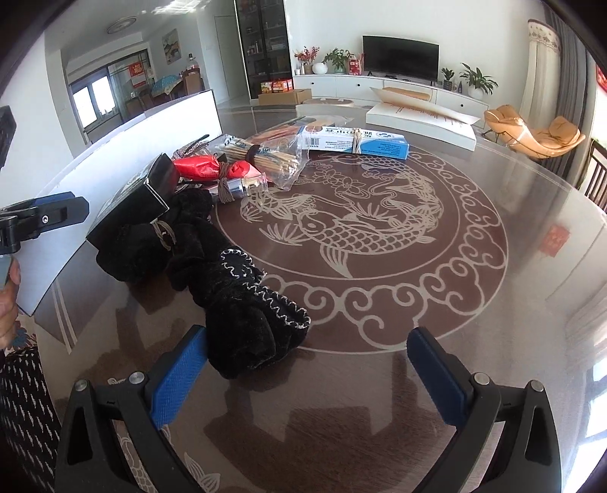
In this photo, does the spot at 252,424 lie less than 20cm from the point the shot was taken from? yes
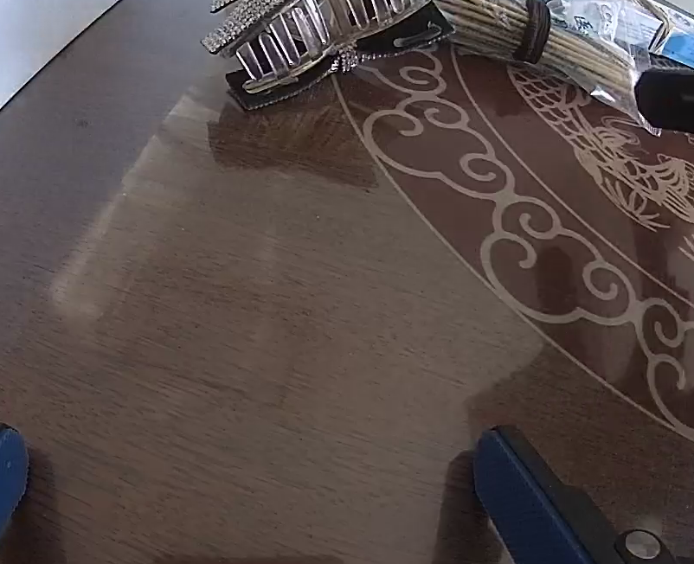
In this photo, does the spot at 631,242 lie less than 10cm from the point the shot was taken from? no
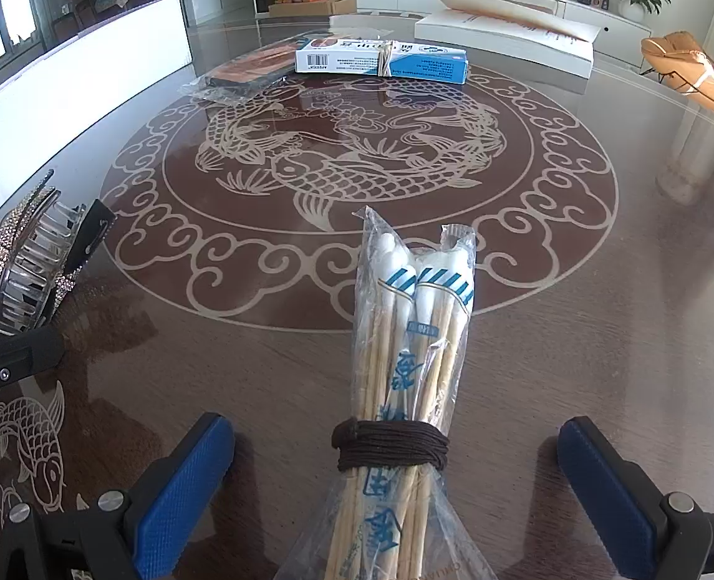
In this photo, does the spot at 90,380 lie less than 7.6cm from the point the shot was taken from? no
